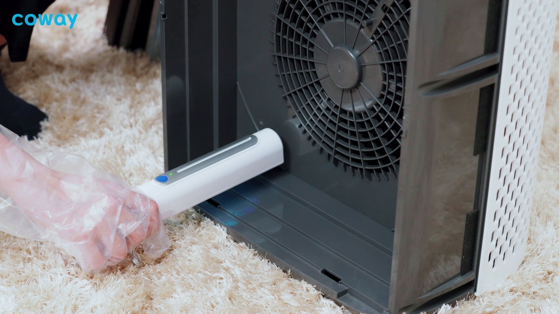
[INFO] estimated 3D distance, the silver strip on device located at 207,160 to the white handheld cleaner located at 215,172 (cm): 2.0
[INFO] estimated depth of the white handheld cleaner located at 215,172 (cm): 113.4
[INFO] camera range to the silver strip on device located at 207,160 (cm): 114.3
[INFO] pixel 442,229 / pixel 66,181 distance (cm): 41.4
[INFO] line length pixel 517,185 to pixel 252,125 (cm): 38.6
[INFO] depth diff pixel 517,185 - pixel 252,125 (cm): -24.3
